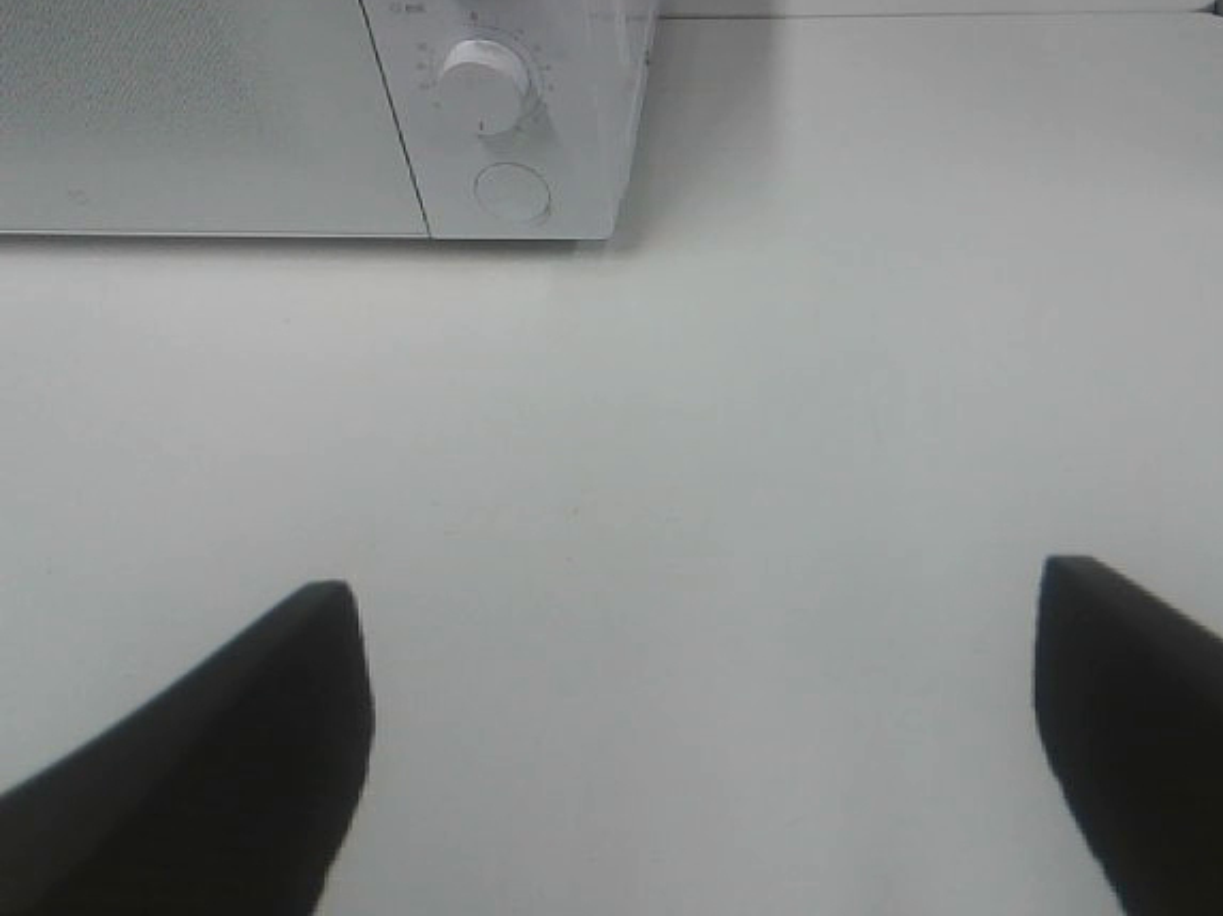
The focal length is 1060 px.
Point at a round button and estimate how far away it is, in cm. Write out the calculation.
Location: (509, 191)
Opposite edges: (477, 193), (549, 193)
Size in the image = 549 - 477 = 72 px
Actual size ~ 3.5 cm
Distance = focal length * actual size / size in the image = 1060 * 3.5 / 72 = 51.5 cm
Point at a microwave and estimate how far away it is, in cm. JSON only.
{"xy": [235, 62], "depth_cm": 46.9}
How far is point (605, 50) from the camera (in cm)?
48.5
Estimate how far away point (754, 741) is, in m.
0.362
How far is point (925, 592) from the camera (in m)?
0.401
